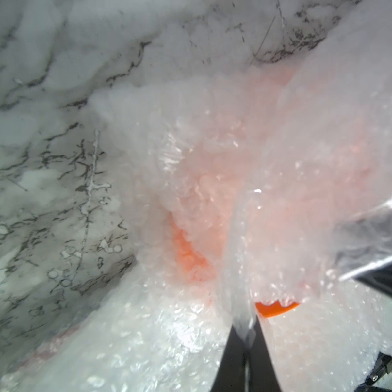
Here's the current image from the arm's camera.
The point at x=100, y=111 is it farther from camera than the point at x=41, y=336? no
How distant is the point at x=139, y=136 from the point at x=109, y=281 in inches? A straight line from the point at x=109, y=281 to the point at x=139, y=136 would be 3.4 inches long.
At what distance from the camera does the point at x=109, y=281 appear in inches? The camera sees the point at x=109, y=281 at a depth of 5.9 inches.
Does the point at x=328, y=32 lie farther from the camera than the point at x=49, y=345? no
Between the point at x=64, y=227 and the point at x=100, y=111, how far is it in inches? The estimated distance from the point at x=64, y=227 to the point at x=100, y=111 is 2.4 inches.
Guess how far the point at x=64, y=227 is from the lens. I need it in inches. The point at x=64, y=227 lies at roughly 5.3 inches from the camera.
How far from the camera would you say the point at x=139, y=136 is in inches? In this image, the depth of the point at x=139, y=136 is roughly 5.0 inches.
